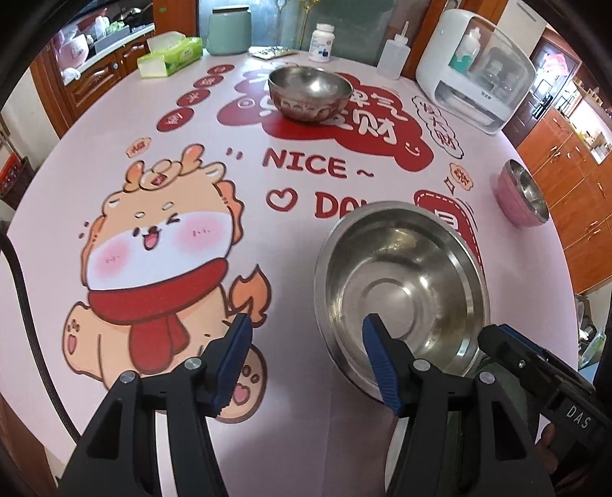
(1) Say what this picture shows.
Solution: Black gripper jaws reach over a pale pink table with a cartoon print, where metal bowls sit in front of a tissue pack, bottles and a clear-fronted white container.
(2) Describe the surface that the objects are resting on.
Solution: They are on a pale pink tabletop printed with a cartoon animal and red lettering.
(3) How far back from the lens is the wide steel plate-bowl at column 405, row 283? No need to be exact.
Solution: ~20 centimeters
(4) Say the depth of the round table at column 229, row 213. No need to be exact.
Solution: ~20 centimeters
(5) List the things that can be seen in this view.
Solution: There are metal bowls, a bowl with a pink outside, a tissue pack, a green jar, bottles, a clear-fronted white container, wooden cabinets and black gripper jaws.
